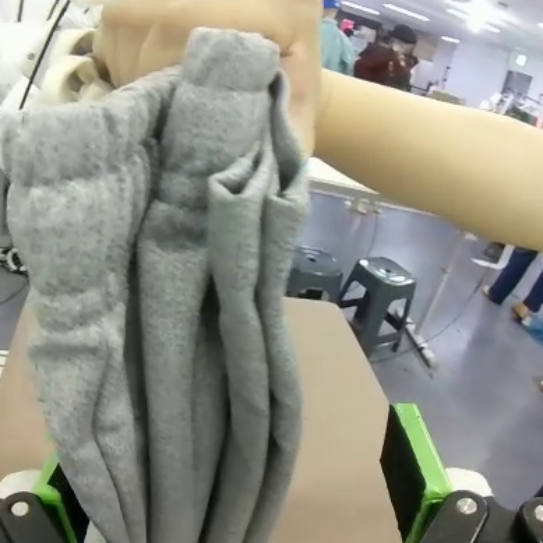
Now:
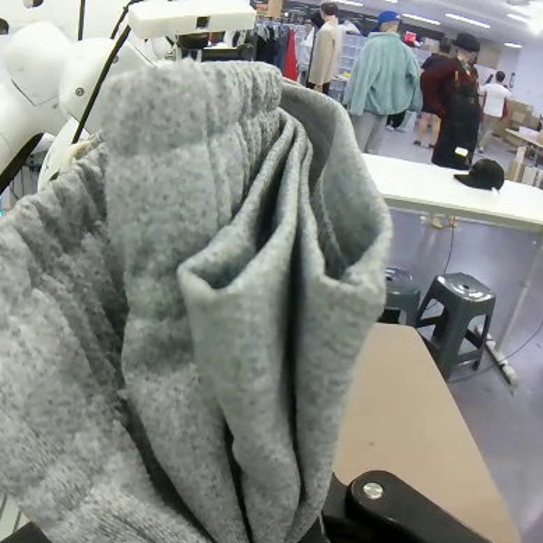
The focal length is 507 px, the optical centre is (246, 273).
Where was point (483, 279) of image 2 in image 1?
[405, 264]
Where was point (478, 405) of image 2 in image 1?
[397, 386]
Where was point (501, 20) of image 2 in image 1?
[441, 14]
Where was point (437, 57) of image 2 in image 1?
[373, 47]
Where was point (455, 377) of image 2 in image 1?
[376, 357]
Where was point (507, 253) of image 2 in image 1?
[430, 241]
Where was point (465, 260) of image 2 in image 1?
[388, 245]
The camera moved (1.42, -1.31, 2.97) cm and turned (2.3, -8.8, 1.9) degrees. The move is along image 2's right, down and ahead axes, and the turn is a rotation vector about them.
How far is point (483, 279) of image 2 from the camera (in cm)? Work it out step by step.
Match in image 1: (405, 264)
Lens distortion: too large to triangulate
Depth ≈ 332.4 cm
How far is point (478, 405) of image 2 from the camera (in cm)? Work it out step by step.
Match in image 1: (397, 386)
Lens distortion: too large to triangulate
Depth ≈ 211.4 cm
